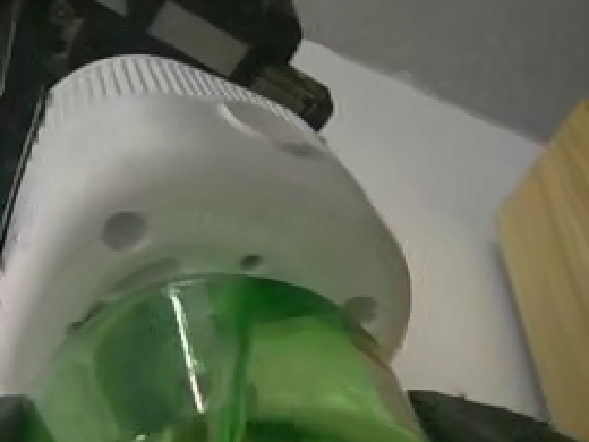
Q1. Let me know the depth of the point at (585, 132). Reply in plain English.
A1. 52cm.

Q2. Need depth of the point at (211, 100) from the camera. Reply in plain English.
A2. The point at (211, 100) sits about 11cm away.

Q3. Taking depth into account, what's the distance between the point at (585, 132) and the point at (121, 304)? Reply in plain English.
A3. They're about 46cm apart.

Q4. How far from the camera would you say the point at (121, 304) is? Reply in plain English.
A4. It's roughly 10cm from the lens.

